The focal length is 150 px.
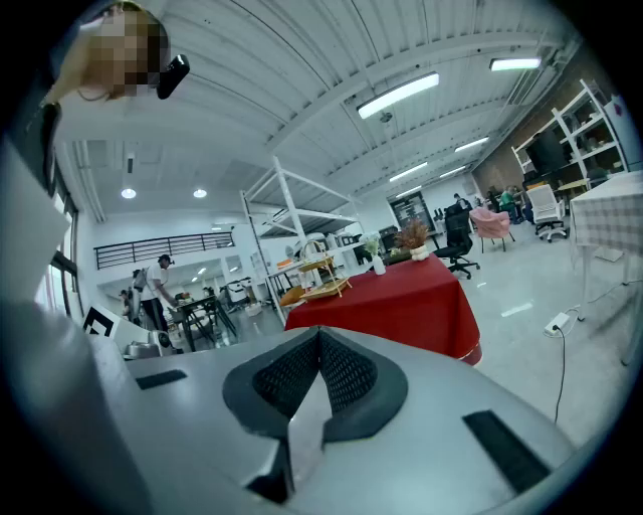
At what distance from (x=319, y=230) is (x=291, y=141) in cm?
154.9

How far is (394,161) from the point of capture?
3.70 meters

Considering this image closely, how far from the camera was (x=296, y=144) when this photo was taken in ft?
7.25

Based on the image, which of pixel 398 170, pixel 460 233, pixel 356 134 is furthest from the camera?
pixel 398 170

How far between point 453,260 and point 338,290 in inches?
88.20

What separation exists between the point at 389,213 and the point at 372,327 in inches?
215.52

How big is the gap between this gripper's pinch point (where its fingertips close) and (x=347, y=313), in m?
0.56

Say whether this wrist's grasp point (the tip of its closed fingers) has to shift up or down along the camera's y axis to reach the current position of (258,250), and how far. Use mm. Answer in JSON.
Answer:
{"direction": "up", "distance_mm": 88}

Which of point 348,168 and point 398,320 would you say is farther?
point 348,168

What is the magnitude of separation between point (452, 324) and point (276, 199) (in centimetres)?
193.8

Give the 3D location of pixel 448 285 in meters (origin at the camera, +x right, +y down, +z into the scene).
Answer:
(0.417, 0.102, 0.413)

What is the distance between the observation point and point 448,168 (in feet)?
13.39

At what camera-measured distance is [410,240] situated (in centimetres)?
82.7

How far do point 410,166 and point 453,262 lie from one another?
397.9 centimetres

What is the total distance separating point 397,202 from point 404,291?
597.4cm

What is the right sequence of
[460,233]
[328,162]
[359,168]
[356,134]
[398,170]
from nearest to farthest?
[460,233], [356,134], [328,162], [359,168], [398,170]

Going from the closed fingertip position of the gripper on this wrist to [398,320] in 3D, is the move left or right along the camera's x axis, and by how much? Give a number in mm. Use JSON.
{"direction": "right", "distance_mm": 296}

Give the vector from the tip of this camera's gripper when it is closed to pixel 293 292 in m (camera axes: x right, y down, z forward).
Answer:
(-0.255, 0.296, 1.258)

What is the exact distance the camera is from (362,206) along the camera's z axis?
5.64m

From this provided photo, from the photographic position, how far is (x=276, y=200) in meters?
1.80

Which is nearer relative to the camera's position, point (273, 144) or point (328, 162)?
point (273, 144)

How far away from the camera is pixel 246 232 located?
536.3cm

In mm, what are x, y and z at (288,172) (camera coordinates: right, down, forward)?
(-319, -780, 1328)

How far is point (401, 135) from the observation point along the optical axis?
257.5 centimetres

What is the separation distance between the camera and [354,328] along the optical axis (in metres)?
0.62

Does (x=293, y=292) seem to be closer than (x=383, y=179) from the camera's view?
Yes

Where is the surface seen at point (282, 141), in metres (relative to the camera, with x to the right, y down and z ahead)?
(-0.550, -1.575, 1.799)
